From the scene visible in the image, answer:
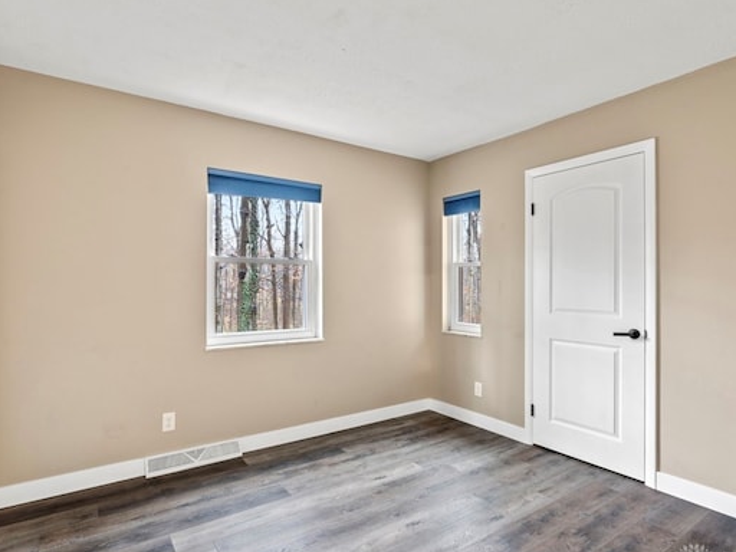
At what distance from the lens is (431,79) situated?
267cm

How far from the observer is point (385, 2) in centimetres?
193

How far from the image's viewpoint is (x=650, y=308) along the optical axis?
2722mm

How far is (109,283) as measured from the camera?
9.23 feet

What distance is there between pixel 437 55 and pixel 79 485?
3243 mm

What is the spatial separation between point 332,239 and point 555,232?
1.76 metres

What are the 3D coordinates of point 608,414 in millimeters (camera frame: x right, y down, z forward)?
(1609, 925, 2962)

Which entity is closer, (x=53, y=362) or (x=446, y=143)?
(x=53, y=362)

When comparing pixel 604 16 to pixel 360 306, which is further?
pixel 360 306

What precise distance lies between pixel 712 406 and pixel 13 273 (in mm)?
3976

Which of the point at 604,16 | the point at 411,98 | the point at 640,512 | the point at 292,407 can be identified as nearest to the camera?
the point at 604,16

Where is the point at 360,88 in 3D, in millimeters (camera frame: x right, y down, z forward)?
(-47, -1172, 2788)

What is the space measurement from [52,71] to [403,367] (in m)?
3.39

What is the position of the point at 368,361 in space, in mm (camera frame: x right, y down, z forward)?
(10, 768, 4012)

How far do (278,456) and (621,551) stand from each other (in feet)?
7.14

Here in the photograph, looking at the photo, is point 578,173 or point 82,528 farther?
point 578,173

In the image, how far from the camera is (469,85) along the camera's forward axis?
2741 millimetres

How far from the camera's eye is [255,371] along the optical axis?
3398 mm

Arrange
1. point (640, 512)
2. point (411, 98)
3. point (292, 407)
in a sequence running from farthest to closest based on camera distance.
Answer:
point (292, 407) > point (411, 98) > point (640, 512)

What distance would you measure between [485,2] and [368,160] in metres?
2.16

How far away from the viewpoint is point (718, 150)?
8.05ft

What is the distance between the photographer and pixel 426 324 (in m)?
4.42

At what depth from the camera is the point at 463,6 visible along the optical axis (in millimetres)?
1955
